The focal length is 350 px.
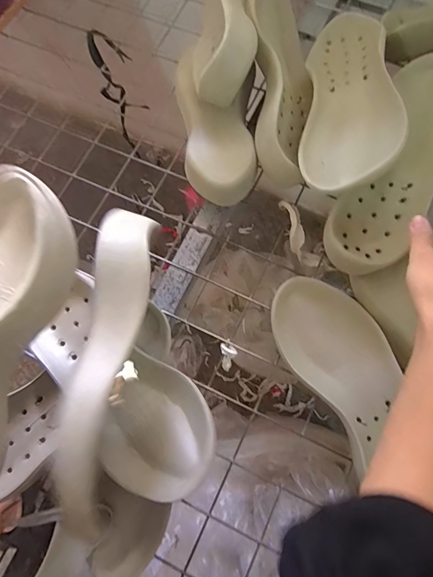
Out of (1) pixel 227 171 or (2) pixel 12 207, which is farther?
(1) pixel 227 171

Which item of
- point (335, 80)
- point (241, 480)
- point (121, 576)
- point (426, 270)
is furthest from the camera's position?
point (241, 480)

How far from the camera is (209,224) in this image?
514 millimetres

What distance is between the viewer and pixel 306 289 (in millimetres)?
464

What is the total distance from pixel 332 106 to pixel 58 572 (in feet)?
2.105

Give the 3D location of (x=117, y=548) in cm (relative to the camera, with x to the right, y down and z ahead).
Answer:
(-10.9, 28.8, 39.1)

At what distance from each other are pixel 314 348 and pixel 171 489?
236mm

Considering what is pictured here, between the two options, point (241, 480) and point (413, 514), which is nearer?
point (413, 514)

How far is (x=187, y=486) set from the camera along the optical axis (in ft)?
1.108

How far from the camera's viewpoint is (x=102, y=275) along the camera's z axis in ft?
1.085

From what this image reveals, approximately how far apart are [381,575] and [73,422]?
23.6cm

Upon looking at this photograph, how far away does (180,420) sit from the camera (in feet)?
1.257

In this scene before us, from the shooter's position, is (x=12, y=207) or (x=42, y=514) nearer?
(x=12, y=207)

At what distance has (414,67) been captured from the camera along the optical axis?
448 mm

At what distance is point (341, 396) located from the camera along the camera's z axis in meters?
0.424

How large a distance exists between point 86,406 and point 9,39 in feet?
2.242

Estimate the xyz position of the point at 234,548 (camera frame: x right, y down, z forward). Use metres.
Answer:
(0.030, 0.431, 0.577)

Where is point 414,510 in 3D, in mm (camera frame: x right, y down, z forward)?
(135, 152, 232)

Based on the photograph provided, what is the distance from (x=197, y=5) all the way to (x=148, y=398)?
657 mm

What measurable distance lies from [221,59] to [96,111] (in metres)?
0.446

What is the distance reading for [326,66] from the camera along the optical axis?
0.494 metres

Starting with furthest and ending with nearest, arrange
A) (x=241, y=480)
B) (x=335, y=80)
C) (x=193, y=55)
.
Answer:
(x=241, y=480) → (x=193, y=55) → (x=335, y=80)

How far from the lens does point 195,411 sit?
0.384 meters
